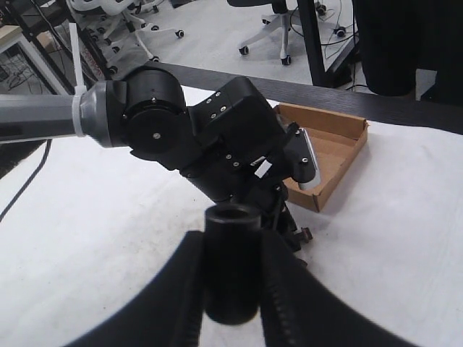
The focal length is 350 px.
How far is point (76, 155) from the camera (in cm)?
76.3
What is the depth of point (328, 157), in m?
0.540
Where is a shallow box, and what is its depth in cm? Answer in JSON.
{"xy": [329, 156], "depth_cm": 54.2}
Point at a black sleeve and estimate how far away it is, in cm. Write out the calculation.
Location: (232, 275)
Edges: (232, 203), (232, 324)
Span in pixels = 324 - 203 = 121 px
Real span ≈ 3.7 cm
Distance from the camera = focal length · real span / span in pixels = 350 · 3.7 / 121 = 10.7 cm
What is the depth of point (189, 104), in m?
0.766
